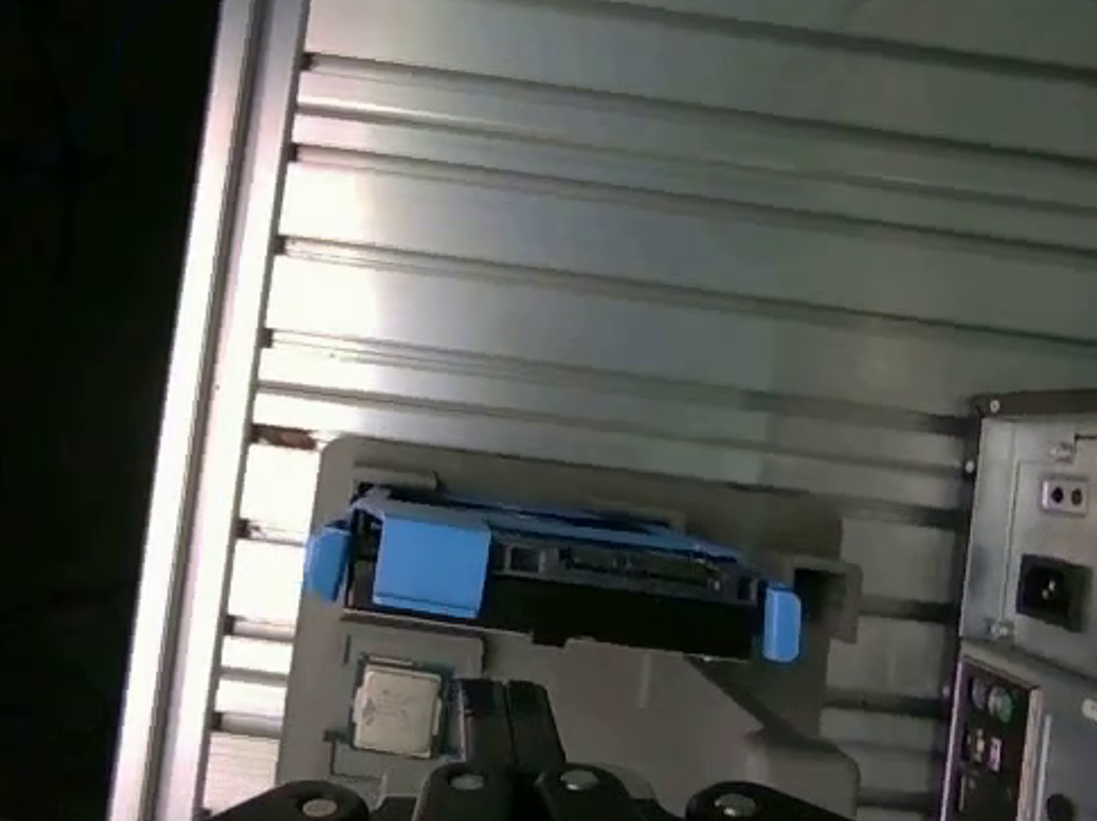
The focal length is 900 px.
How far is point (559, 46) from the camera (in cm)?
38.3
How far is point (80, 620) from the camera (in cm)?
116.5
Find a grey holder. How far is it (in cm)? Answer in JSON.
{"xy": [629, 487], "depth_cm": 37.1}
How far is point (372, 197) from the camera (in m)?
0.378
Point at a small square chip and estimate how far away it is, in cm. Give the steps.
Pixel: (392, 711)
Edges: (393, 754), (402, 667)
Apparent span = √((402 - 393)² + (754 - 667)²) = 87 px
True span ≈ 3.4 cm
Distance = focal length · true span / apparent span = 900 · 3.4 / 87 = 35.2 cm
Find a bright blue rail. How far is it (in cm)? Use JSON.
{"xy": [428, 559], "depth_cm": 21.3}
